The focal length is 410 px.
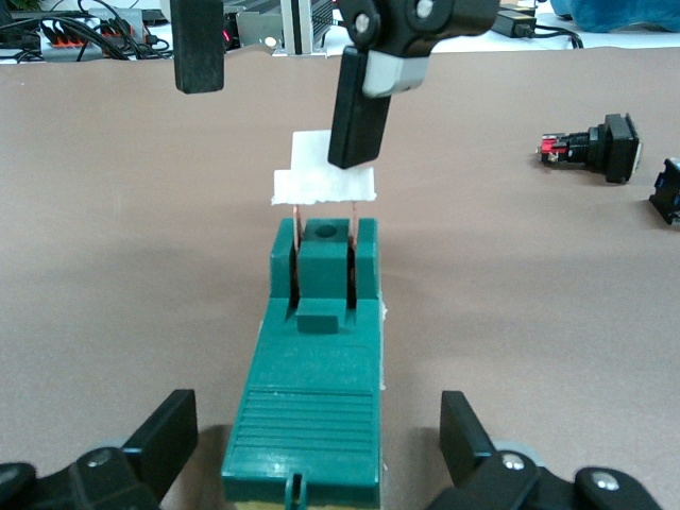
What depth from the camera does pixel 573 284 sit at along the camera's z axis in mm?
209

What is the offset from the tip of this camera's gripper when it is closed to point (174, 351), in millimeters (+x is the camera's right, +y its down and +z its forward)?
(-64, -22, 16)

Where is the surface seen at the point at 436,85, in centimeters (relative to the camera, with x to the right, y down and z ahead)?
(11.0, -20.6, 48.5)

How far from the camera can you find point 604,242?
23.7 centimetres

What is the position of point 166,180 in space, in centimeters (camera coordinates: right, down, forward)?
(-13.3, -6.0, 30.8)

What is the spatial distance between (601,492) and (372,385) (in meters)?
0.062

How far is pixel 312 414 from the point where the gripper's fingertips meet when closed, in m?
0.049

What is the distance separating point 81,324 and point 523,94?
471mm

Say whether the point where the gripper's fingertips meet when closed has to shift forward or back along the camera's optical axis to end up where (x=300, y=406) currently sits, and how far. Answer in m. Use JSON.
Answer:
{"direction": "back", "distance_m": 0.043}

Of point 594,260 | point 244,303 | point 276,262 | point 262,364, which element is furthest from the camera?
point 594,260

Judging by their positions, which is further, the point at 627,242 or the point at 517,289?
the point at 627,242

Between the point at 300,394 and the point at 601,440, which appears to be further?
the point at 601,440

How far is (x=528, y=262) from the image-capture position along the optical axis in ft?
0.735

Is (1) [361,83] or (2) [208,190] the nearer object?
(1) [361,83]

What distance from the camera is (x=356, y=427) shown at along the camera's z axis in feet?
0.378

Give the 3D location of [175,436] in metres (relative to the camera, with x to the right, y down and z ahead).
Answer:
(-0.055, 0.058, 0.134)

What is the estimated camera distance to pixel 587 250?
0.232 meters

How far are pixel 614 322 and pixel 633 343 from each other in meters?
0.013

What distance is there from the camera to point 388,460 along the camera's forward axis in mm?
141

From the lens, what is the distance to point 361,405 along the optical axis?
0.121m

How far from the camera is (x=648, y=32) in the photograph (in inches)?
28.17

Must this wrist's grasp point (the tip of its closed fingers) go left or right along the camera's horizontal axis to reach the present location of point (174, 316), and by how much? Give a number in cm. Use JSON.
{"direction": "left", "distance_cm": 7.1}

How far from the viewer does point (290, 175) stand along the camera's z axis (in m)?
0.161

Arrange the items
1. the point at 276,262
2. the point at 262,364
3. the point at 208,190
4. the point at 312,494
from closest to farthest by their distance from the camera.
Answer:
the point at 312,494 < the point at 262,364 < the point at 276,262 < the point at 208,190

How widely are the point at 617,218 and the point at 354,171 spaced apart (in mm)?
194

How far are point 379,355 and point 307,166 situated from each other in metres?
0.077

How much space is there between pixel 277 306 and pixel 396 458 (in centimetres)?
6.8
